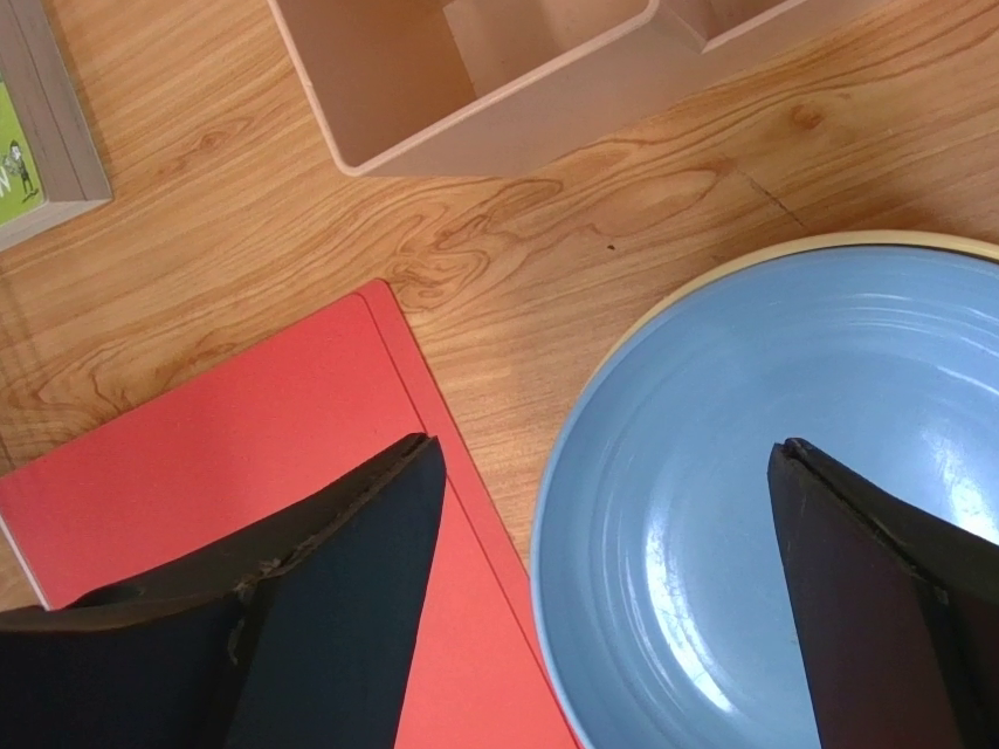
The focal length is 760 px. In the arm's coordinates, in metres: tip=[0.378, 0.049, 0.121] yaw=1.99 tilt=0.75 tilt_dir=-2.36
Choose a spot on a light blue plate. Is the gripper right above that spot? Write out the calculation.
Light blue plate: pixel (953, 471)
Going straight down, the gripper lands at: (690, 370)
Offset right in the picture: about 0.076 m
Offset up in the picture: about -0.028 m
Picture right, in the arm's axes = (cos(yaw), sin(yaw)) = (cos(1.99), sin(1.99)) = (-0.407, 0.913)
Picture up, in the arm's axes = (-sin(yaw), cos(yaw)) = (-0.913, -0.407)
Move = offset right * picture right + offset up * picture up = 0.076 * (-0.407, 0.913) + (-0.028) * (-0.913, -0.407) = (-0.005, 0.081) m
New position = tip + move = (0.378, 0.049) + (-0.005, 0.081) = (0.373, 0.130) m
Distance to move = sqrt((-0.005)^2 + 0.081^2) = 0.081 m
Lined up (within 0.02 m)? 0.081 >= 0.02, so no
